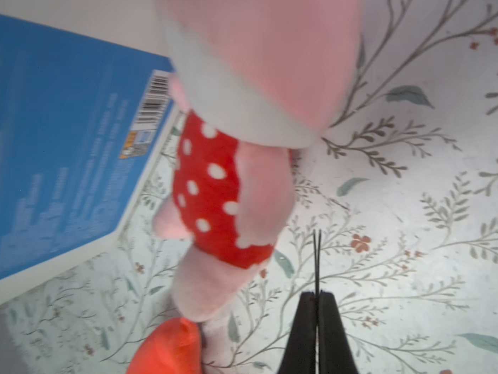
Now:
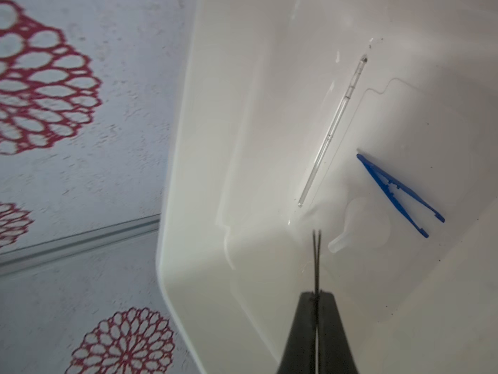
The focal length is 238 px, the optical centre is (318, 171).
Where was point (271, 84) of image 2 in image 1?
out of view
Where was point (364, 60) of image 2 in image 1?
out of view
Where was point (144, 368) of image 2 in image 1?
out of view
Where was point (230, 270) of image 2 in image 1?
out of view
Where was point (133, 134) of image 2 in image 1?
out of view
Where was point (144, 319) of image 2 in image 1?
out of view
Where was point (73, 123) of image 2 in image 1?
out of view
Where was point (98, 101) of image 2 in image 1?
out of view
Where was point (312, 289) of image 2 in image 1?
on the gripper
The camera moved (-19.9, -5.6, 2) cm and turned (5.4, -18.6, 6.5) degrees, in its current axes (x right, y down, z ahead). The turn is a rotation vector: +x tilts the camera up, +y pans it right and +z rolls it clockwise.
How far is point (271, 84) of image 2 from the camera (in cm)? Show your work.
Same point in image 1: out of view, so can't triangulate
Depth by eye: about 21.0 cm
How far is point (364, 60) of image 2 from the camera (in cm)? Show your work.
Same point in image 1: out of view, so can't triangulate
Depth by eye: about 25.9 cm
